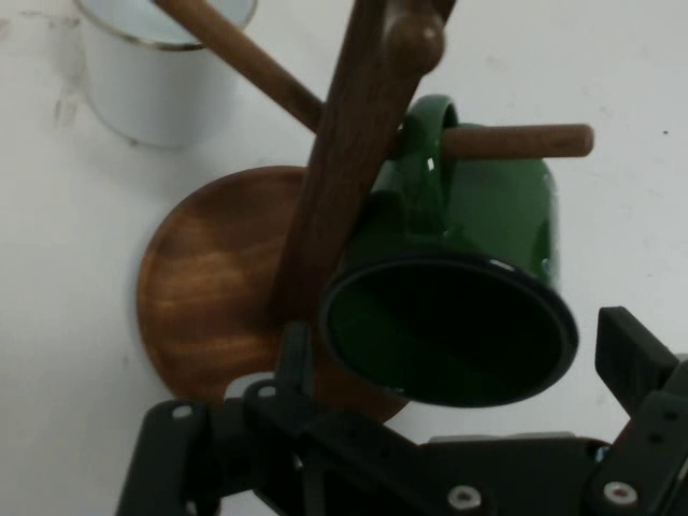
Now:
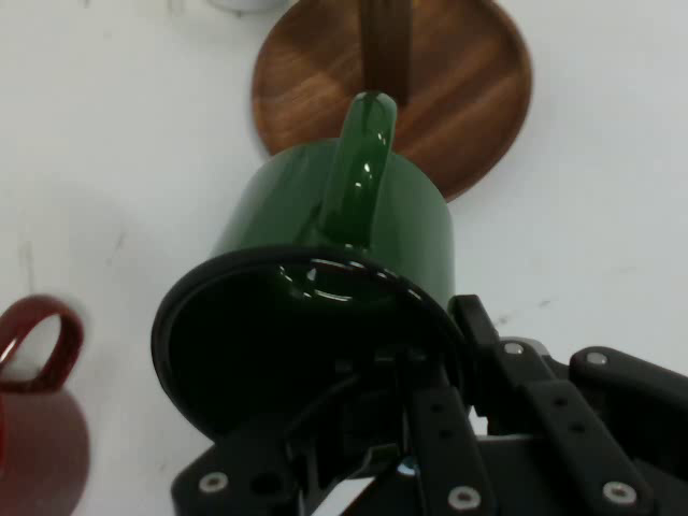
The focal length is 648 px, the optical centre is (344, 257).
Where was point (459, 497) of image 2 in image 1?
on the gripper
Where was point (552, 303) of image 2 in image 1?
hidden
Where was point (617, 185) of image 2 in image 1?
hidden
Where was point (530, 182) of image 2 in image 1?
hidden
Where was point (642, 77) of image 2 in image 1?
hidden
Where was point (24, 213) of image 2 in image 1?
out of view
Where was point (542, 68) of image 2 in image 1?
hidden
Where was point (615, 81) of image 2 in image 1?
hidden
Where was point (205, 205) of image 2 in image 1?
[67, 300]
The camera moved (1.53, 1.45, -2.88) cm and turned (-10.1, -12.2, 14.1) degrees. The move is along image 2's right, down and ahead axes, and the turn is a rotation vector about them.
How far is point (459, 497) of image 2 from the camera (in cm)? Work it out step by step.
Same point in image 1: it moves with the camera, so can't triangulate
Estimated depth ≈ 9.4 cm
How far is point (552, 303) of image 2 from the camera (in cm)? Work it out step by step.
Same point in image 1: hidden, so can't triangulate
Estimated depth ≈ 30.4 cm
